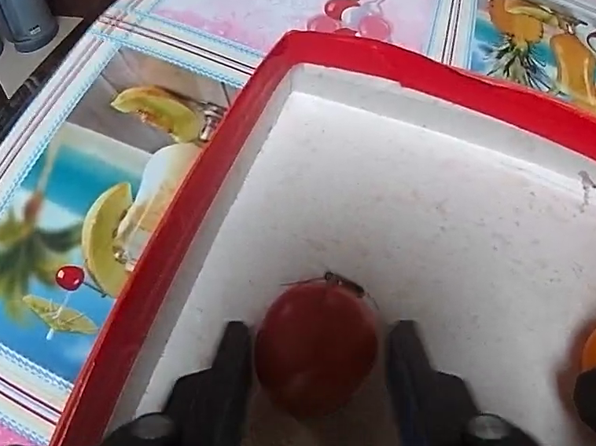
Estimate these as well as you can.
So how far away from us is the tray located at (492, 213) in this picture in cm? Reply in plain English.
16.1 centimetres, roughly.
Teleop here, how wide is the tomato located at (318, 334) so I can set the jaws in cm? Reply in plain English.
My estimate is 2.6 centimetres.
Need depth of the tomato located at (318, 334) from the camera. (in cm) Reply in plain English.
The camera is 10.0 centimetres from the tomato located at (318, 334).
